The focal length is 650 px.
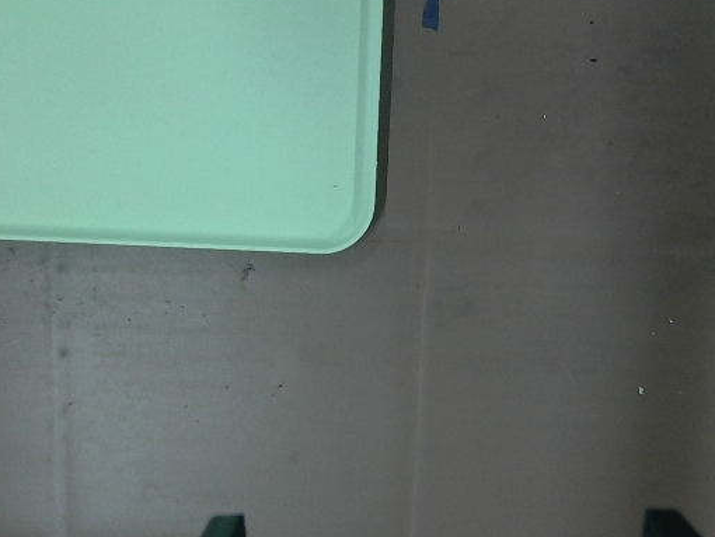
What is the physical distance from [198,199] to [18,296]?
138 millimetres

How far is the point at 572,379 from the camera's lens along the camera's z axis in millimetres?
444

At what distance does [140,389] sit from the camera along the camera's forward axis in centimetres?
45.1

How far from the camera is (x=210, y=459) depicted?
1.490ft

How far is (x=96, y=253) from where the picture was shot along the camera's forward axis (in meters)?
0.444

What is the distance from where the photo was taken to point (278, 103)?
43.1 cm

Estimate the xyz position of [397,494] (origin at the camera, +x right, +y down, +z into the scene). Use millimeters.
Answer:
(28, 160, 455)

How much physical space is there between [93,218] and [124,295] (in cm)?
5.4

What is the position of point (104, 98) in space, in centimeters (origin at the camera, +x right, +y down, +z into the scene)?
(-16.2, -10.9, 43.2)

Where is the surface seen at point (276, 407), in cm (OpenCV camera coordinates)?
(-5.6, 9.6, 45.1)

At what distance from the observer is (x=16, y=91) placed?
0.432 meters

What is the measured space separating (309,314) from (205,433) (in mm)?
111

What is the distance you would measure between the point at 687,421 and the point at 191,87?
1.337 ft

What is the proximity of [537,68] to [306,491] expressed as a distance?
32.8 cm

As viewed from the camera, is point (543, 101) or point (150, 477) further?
point (150, 477)

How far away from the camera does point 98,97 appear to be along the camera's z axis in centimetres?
43.2

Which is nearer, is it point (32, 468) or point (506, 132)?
point (506, 132)

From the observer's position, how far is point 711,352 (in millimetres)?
439

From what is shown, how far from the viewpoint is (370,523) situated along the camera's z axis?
1.501ft

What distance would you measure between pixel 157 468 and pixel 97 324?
0.108 m
